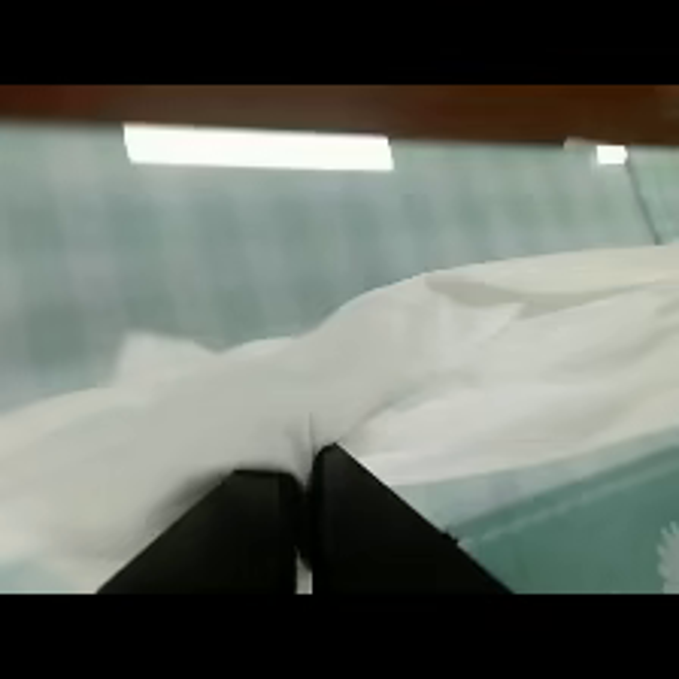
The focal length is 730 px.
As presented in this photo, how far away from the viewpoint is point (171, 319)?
1.812 ft
